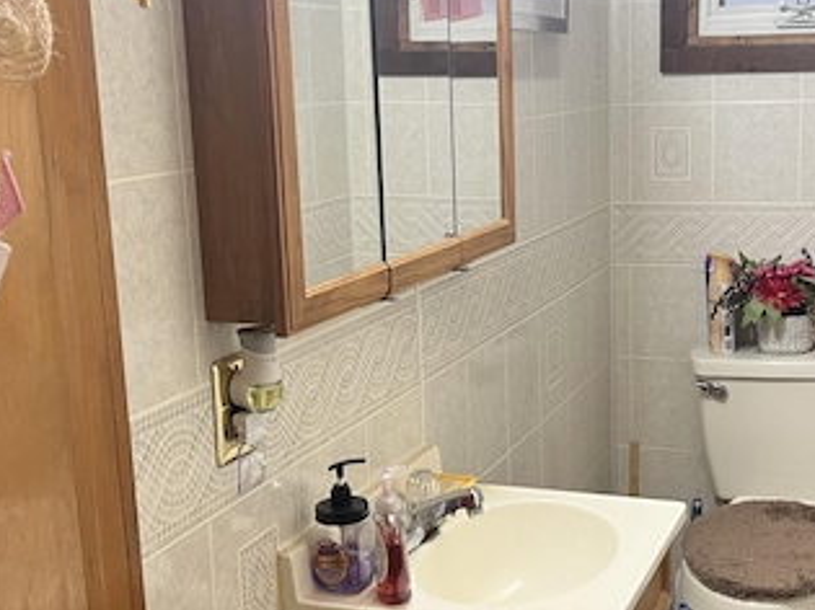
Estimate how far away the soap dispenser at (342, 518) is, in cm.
172.0
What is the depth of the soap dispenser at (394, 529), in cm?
171.4
